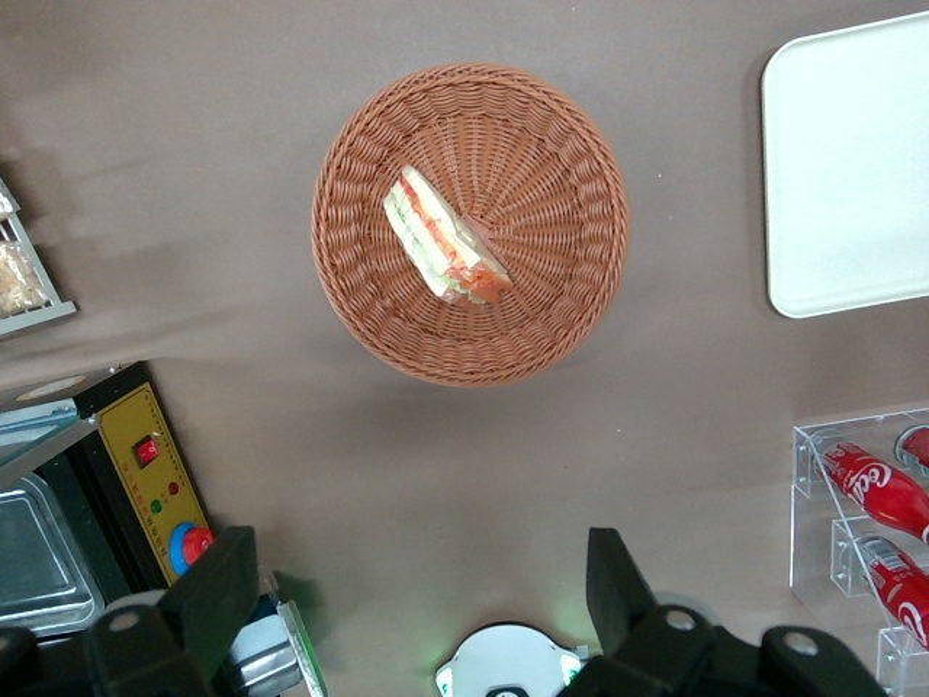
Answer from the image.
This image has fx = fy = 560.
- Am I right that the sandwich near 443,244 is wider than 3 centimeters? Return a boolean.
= true
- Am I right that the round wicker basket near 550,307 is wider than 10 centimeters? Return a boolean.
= true
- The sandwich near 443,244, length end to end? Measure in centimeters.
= 14.3
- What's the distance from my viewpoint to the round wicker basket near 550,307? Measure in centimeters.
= 57.8
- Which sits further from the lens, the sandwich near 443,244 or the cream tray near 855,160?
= cream tray
